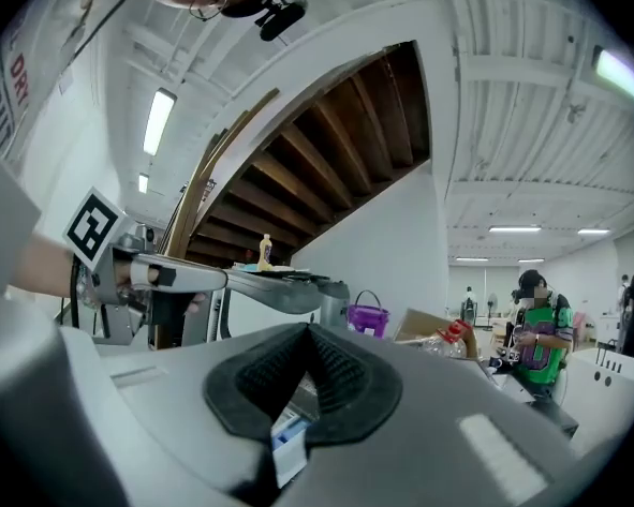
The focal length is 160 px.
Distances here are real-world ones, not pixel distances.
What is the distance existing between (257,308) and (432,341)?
0.87 meters

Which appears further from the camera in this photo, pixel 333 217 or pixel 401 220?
pixel 333 217

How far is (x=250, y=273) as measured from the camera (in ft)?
2.42

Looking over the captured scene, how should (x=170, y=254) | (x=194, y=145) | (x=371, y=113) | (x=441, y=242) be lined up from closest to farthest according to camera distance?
1. (x=371, y=113)
2. (x=170, y=254)
3. (x=441, y=242)
4. (x=194, y=145)

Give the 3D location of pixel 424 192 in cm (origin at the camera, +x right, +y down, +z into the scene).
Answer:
(115.4, -63.8, 149.7)

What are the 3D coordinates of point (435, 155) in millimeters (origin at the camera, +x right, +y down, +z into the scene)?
(1162, -930, 1230)

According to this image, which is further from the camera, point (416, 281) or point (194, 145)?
point (194, 145)

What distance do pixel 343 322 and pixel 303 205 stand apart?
1148 millimetres

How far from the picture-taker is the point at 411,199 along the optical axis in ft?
5.06

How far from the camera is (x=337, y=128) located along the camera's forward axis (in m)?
0.94

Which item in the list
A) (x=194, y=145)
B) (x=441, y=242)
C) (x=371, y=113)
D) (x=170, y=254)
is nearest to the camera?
(x=371, y=113)

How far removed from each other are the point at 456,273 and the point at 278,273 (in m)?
6.60

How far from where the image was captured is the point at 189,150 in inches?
69.00

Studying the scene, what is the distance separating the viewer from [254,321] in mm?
568

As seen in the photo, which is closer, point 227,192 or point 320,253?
point 227,192

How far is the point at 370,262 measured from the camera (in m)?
1.66

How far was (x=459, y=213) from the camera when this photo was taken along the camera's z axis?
2.55 metres

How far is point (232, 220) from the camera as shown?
1295mm

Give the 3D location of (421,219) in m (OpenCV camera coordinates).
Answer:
(1.064, -0.338, 1.482)

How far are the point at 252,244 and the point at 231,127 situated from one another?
4.013 ft

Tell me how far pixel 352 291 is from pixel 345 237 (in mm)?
600

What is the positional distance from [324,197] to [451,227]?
3.50m

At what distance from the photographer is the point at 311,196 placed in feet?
4.86
